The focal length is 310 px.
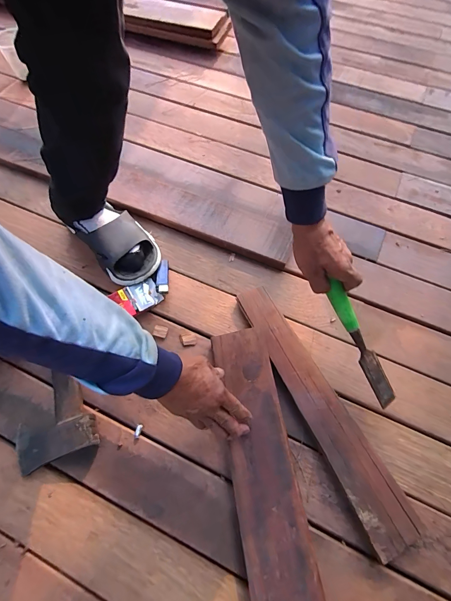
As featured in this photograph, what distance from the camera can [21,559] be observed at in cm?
39.8

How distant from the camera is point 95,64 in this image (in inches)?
12.50

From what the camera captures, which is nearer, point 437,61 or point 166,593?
point 166,593

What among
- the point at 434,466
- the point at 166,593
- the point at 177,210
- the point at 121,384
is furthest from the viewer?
the point at 177,210

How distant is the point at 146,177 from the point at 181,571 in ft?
2.277

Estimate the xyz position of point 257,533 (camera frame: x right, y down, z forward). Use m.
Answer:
(0.042, 0.302, 0.395)

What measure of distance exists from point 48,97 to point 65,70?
0.051 metres

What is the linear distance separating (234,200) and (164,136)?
0.272 meters

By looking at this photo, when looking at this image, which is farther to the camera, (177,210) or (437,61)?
(437,61)

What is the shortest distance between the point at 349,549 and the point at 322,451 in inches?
4.71

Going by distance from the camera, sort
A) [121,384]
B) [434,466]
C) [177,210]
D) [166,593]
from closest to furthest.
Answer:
[121,384] → [166,593] → [434,466] → [177,210]

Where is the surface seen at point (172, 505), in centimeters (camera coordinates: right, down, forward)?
(-7.4, 28.7, 42.7)

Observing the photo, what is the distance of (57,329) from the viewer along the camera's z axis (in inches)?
9.11

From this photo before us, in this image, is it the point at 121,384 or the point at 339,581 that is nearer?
the point at 121,384

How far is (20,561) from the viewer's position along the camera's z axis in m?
0.397

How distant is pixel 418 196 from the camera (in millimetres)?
690

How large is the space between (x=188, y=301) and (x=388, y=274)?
39.1cm

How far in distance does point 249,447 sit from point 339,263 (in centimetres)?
28.4

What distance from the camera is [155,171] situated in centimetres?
69.8

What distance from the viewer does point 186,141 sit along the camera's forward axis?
2.503 feet

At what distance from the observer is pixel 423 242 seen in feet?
2.098

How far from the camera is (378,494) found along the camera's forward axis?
0.418 meters

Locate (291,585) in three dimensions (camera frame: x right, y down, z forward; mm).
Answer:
(80, 344, 368)
